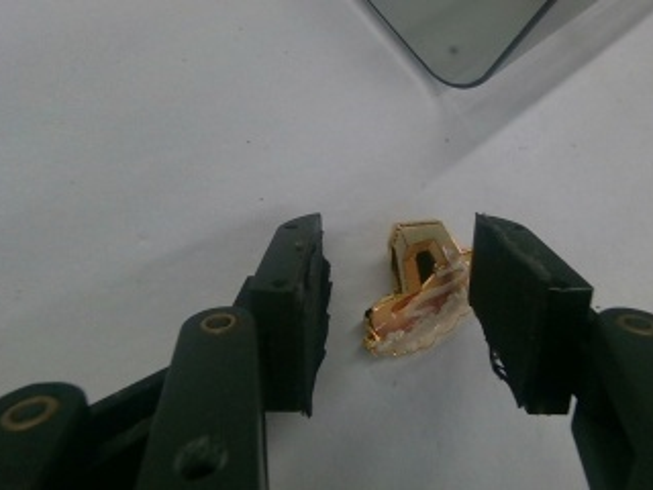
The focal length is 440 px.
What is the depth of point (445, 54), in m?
0.130
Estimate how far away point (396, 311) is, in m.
0.106
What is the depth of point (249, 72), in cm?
12.2
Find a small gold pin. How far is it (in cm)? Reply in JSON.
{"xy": [415, 315], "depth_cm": 10.8}
